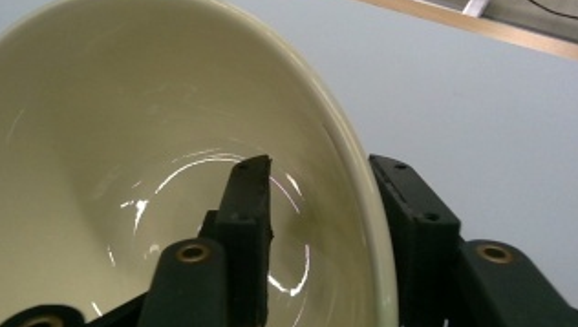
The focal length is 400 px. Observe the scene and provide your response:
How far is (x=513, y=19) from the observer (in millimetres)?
1629

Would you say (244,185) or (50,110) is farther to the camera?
(50,110)

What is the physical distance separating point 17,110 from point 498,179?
254 millimetres

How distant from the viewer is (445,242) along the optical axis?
7.4cm

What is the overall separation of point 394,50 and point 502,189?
0.15 meters

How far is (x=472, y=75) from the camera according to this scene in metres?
0.32

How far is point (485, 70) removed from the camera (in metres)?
0.32

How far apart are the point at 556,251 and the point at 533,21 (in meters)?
1.75

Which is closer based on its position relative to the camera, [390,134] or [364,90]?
[390,134]

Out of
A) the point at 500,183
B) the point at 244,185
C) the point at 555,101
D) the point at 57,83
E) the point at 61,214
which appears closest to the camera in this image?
the point at 244,185

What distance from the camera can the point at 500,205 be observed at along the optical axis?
238mm

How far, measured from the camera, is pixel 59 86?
130mm

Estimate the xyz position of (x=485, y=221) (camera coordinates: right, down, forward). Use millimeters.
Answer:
(114, 34, 230)

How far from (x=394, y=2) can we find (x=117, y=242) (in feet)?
1.22

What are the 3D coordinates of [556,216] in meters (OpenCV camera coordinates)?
(0.158, 0.031, 0.234)

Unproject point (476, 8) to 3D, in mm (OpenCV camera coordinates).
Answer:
(741, -615, 1576)

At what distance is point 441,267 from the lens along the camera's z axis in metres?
0.07

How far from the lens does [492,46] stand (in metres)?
0.34

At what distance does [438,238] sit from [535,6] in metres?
2.04

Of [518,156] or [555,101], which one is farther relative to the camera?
[555,101]

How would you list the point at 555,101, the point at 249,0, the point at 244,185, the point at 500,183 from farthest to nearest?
the point at 249,0, the point at 555,101, the point at 500,183, the point at 244,185

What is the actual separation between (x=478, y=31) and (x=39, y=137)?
38.6 centimetres

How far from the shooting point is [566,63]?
1.092 feet
